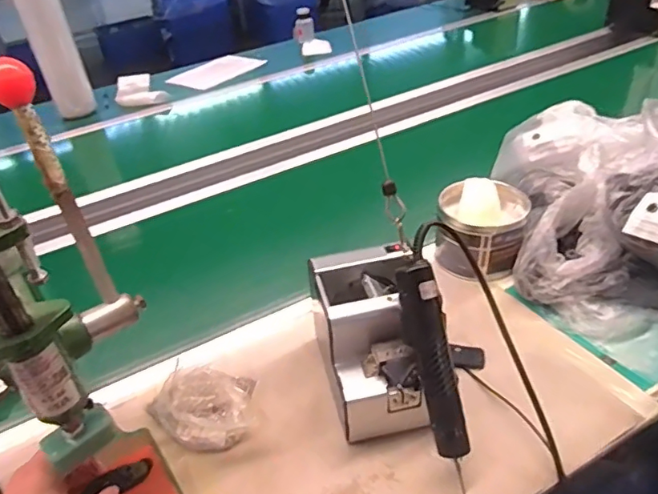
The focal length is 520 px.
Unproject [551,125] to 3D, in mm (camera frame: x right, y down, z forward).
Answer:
(341, -188, 838)

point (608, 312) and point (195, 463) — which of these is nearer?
point (195, 463)

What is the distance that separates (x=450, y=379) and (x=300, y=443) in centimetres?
19.1

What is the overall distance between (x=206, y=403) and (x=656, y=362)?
550 millimetres

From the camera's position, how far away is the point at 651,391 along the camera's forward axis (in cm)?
62.8

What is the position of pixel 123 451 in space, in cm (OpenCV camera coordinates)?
(-22.6, 22.3, 55.3)

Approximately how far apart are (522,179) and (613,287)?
0.238 meters

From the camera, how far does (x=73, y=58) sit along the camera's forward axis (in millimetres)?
1493

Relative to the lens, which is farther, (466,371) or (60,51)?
(60,51)

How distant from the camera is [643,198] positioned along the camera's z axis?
67.8 cm

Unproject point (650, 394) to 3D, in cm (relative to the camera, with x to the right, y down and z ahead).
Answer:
(36.7, 17.0, 62.5)

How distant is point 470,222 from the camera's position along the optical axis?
0.784 meters

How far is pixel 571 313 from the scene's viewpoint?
0.719 metres

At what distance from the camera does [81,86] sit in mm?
1524

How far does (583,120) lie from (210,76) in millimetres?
1364

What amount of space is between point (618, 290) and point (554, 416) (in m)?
0.200

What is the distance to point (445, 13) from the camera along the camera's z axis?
2.281 m

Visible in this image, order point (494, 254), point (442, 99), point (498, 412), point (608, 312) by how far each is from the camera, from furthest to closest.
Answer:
point (442, 99) → point (494, 254) → point (608, 312) → point (498, 412)

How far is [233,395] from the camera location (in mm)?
599

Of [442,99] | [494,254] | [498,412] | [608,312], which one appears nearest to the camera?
[498,412]

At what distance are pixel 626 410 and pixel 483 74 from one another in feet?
3.593

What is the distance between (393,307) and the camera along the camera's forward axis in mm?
562
